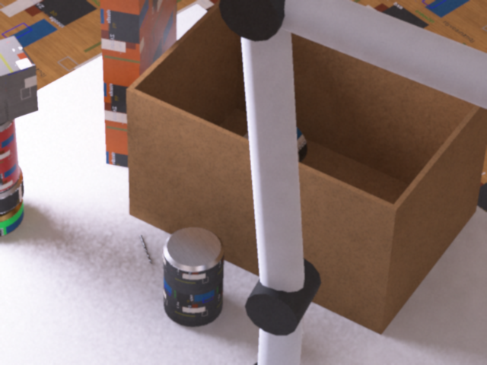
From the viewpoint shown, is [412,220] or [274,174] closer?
[274,174]

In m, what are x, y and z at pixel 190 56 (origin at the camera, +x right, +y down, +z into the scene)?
(-0.068, -0.163, 2.372)

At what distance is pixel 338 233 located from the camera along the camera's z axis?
2206mm

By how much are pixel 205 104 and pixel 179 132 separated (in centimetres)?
22.3

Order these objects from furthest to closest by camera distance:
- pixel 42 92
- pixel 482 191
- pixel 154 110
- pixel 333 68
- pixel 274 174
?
pixel 482 191 → pixel 42 92 → pixel 333 68 → pixel 154 110 → pixel 274 174

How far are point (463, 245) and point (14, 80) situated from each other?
24.52 inches

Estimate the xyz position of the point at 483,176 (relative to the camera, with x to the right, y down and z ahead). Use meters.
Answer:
(0.472, -0.011, 3.608)

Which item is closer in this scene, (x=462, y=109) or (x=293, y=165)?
(x=293, y=165)

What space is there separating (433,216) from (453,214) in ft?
0.280

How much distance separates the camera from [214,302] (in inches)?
88.91

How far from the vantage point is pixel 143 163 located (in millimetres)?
2335

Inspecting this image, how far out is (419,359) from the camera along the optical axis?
225.3cm

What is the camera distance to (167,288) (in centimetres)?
225.2

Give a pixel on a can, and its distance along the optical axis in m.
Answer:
(193, 277), 2.211 m

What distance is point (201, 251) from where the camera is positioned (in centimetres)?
222.2

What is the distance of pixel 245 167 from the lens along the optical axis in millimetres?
2229

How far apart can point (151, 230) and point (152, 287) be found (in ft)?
0.336

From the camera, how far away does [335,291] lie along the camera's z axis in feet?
7.472
